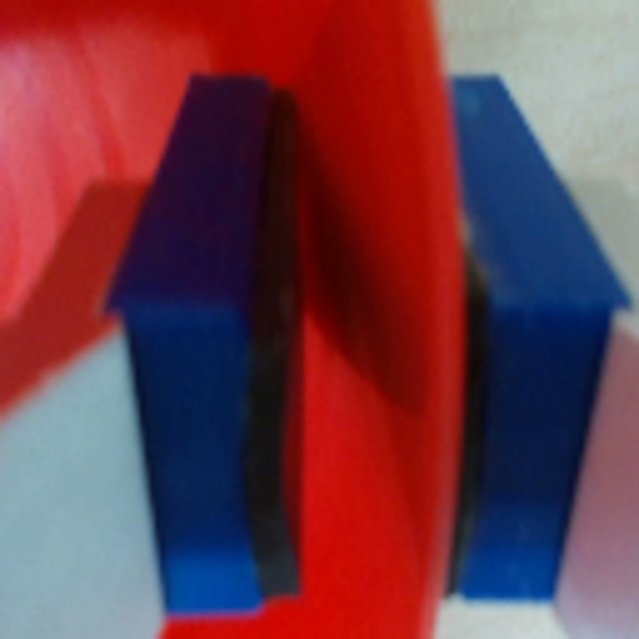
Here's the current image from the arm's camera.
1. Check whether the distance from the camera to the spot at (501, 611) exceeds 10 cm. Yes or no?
yes
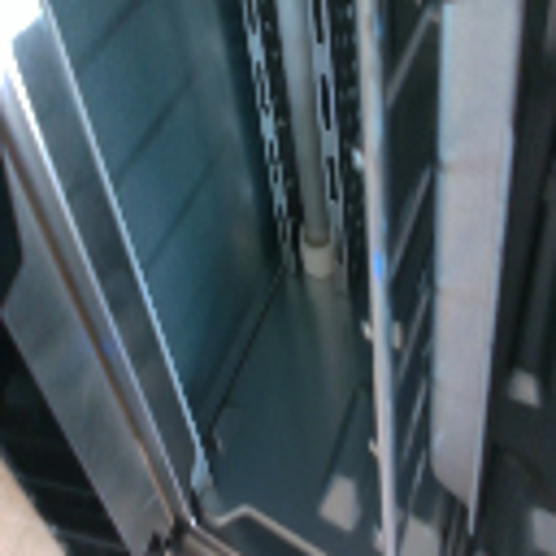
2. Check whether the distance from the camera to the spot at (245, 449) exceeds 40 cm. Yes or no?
no
